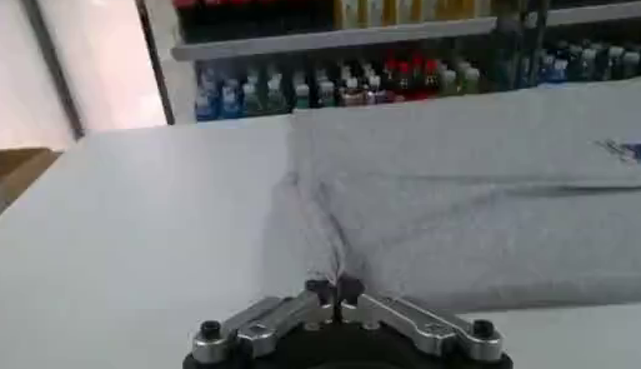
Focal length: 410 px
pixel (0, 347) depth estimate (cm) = 20.5
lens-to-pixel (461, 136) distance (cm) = 37.2
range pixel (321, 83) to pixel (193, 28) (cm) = 39.4
